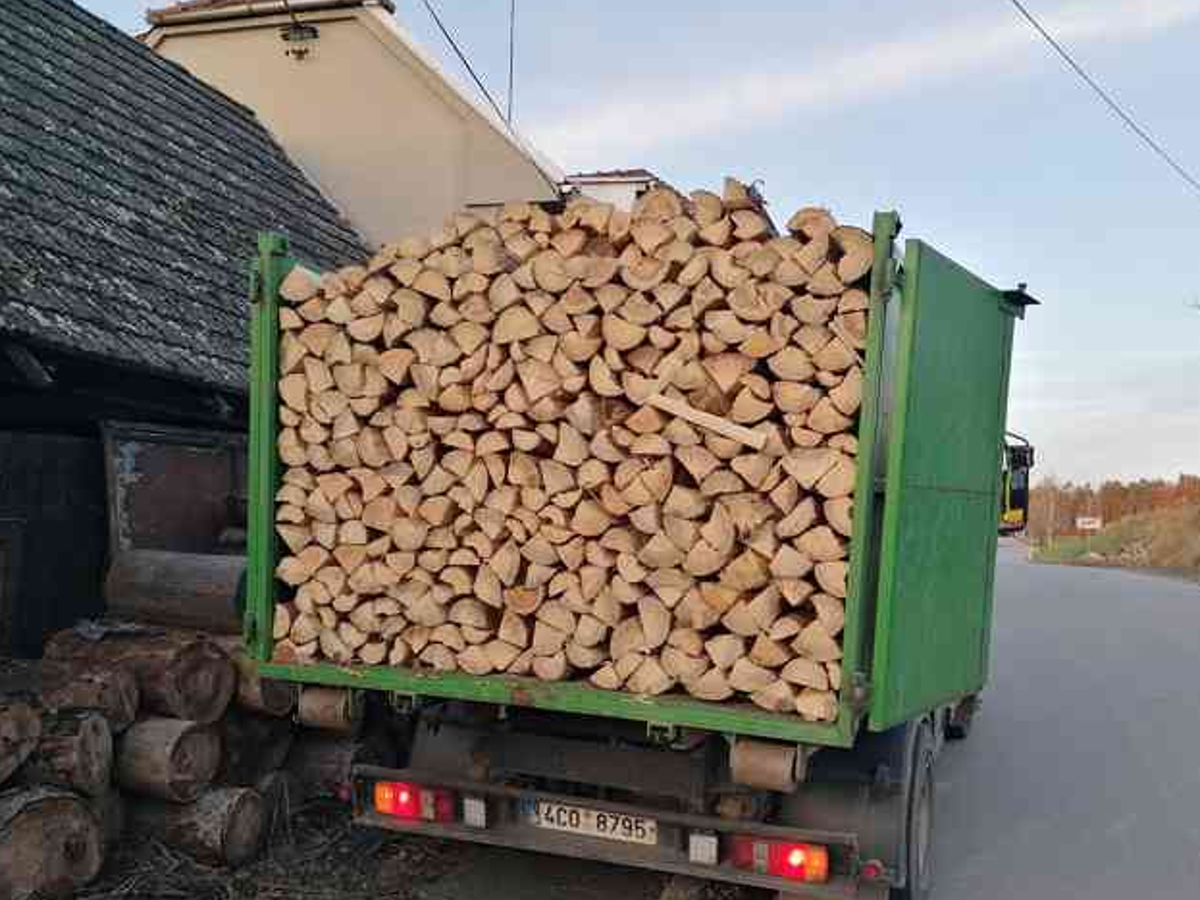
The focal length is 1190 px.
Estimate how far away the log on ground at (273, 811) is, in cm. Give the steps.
Endpoints: (272, 769), (282, 837)
Real size ≈ 32.5 cm
Size in the image = √((282 - 272)² + (837 - 769)²) = 69 px
Depth = focal length × real size / size in the image = 1190 × 32.5 / 69 = 560.5 cm
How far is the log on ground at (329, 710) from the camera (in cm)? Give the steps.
Endpoints: (296, 709), (362, 709)
Real size ≈ 27.5 cm
Size in the image = 362 - 296 = 66 px
Depth = focal length × real size / size in the image = 1190 × 27.5 / 66 = 495.8 cm
